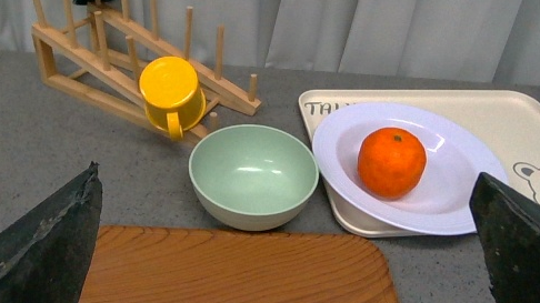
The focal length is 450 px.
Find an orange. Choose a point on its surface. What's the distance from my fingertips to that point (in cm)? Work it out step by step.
Where the fingertips would meet: pixel (286, 185), depth ≈ 10.2 cm
Orange: pixel (392, 162), depth ≈ 46.7 cm
Forward = object depth - fingertip depth = 46.7 - 10.2 = 36.5 cm
Right of the fingertips ≈ 14.9 cm
Down from the fingertips ≈ 4.3 cm
Distance = √(forward² + right² + down²) = √(36.5² + 14.9² + 4.3²) = 39.7 cm
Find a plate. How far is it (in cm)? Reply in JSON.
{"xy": [453, 187], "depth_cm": 52.8}
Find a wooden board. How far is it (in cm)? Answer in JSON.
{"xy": [232, 299], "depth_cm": 38.0}
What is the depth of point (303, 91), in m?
0.703
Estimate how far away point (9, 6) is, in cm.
72.7
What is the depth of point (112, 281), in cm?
38.8
